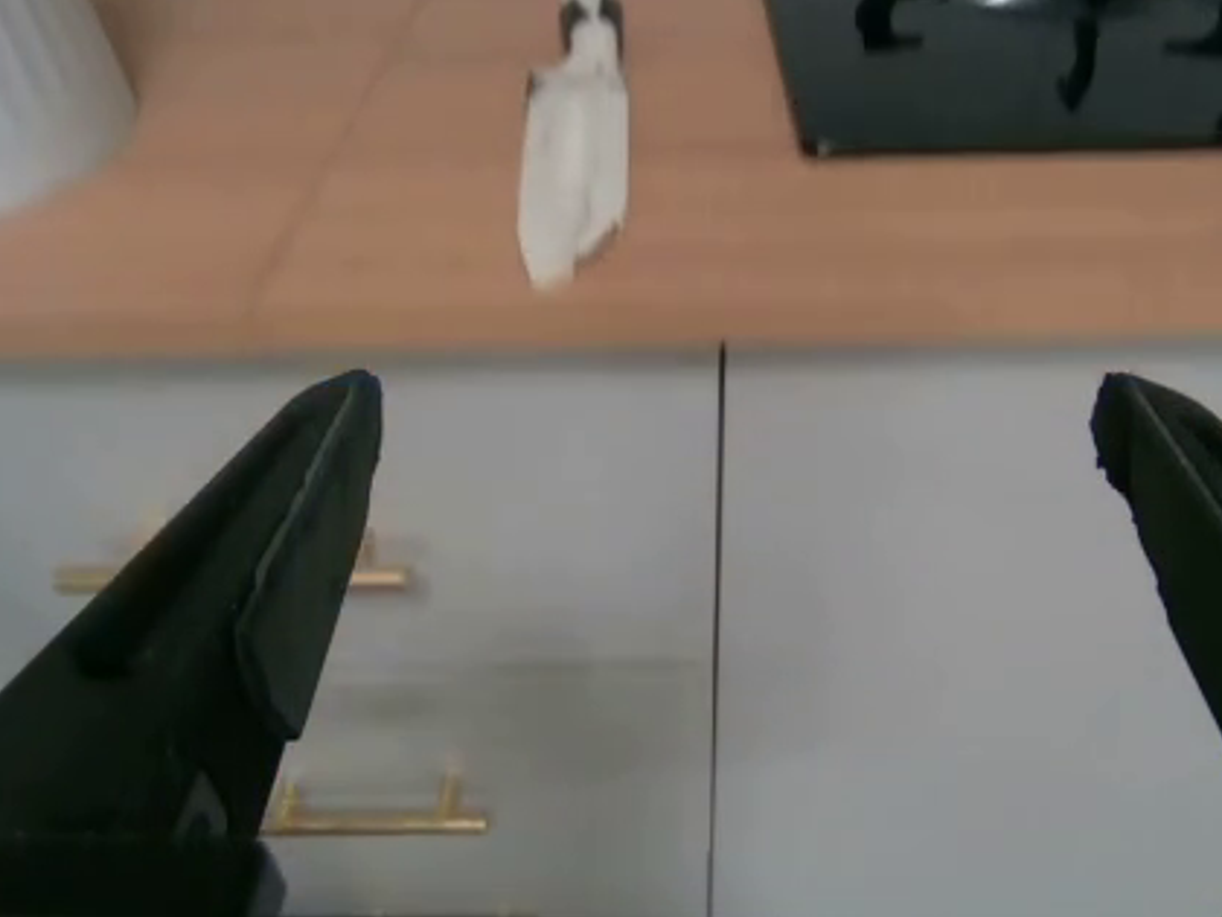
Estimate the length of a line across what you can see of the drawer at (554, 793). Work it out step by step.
Actual size ≈ 26.6 cm
Edges: (301, 793), (708, 793)
Size in the image = 708 − 301 = 407 px
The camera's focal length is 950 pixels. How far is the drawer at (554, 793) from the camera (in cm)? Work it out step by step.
Distance = focal length × actual size ÷ size in the image = 950 × 26.6 ÷ 407 = 62.1 cm
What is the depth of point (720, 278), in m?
0.303
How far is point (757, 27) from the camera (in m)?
0.431
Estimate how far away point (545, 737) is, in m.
0.563
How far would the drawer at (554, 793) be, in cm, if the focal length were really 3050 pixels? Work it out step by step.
Distance = focal length × actual size ÷ size in the image = 3050 × 26.6 ÷ 407 = 199.3 cm
